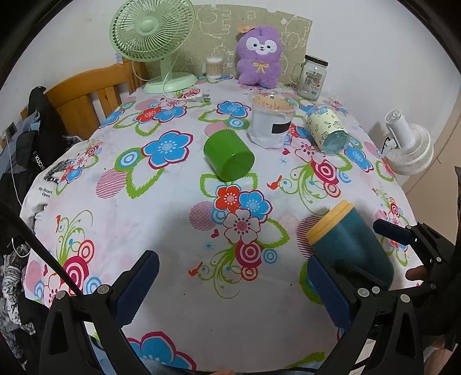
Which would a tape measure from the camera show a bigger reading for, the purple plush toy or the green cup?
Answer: the purple plush toy
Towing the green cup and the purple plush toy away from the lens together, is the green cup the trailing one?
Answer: yes
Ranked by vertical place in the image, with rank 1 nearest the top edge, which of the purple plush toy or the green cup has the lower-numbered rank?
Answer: the purple plush toy
